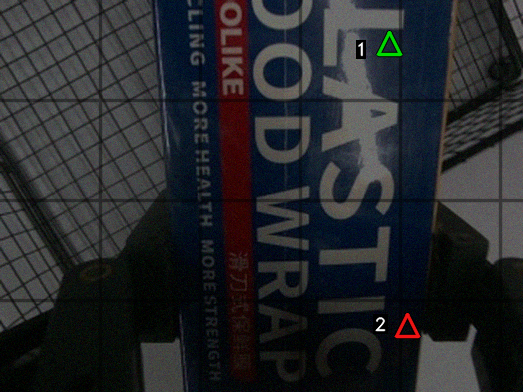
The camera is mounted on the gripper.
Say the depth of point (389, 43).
~6.2 cm

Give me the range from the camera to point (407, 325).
~7.7 cm

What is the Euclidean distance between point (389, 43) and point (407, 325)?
~5.9 cm

